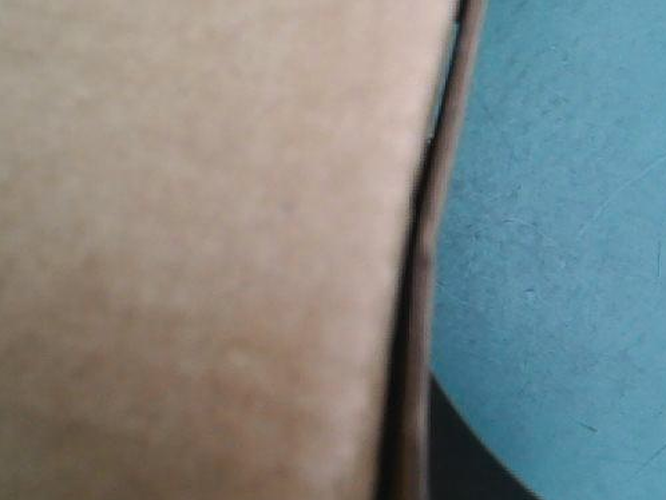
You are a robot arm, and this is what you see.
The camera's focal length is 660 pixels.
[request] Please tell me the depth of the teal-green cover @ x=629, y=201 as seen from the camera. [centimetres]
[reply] 23.5 centimetres
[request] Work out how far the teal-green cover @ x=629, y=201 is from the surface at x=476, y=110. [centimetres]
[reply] 6.5 centimetres
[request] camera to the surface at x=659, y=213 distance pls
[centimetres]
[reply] 23.3 centimetres
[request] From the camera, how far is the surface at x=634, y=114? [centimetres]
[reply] 24.0 centimetres
